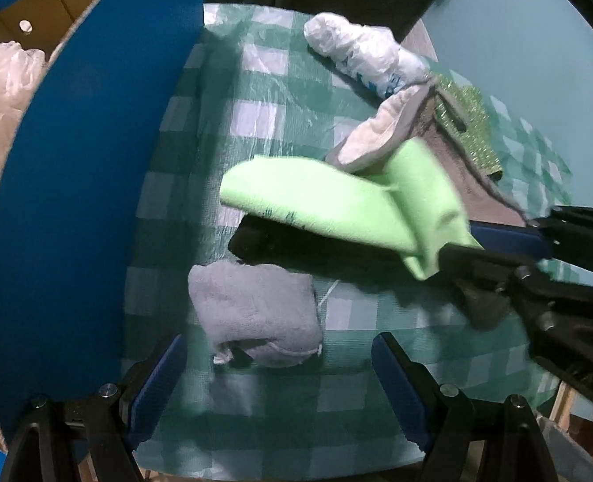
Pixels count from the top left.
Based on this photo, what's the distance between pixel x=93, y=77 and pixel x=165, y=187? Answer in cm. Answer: 8.5 cm
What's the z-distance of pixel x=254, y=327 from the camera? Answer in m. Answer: 0.105 m
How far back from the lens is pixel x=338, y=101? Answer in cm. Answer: 17.8 cm
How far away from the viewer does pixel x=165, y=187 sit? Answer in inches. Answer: 5.7 in
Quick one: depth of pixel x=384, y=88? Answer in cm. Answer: 16.7 cm
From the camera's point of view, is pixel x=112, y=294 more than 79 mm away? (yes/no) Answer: yes
